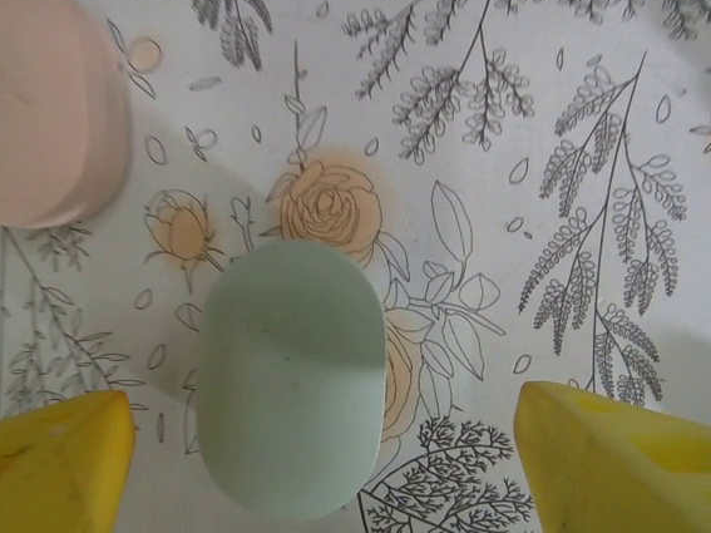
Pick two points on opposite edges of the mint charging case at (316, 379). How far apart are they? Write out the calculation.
Physical size ≈ 4.0 cm
Endpoints: (196, 375), (385, 382)
Apparent size = √((385 - 196)² + (382 - 375)²) = 189 px
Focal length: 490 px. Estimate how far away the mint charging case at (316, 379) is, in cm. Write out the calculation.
Depth = focal length × physical size / apparent size = 490 × 4.0 / 189 = 10.4 cm
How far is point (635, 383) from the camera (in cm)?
11.8
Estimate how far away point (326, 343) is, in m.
0.10
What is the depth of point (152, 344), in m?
0.13
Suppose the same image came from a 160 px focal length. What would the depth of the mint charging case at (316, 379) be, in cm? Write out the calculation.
Depth = focal length × physical size / apparent size = 160 × 4.0 / 189 = 3.4 cm
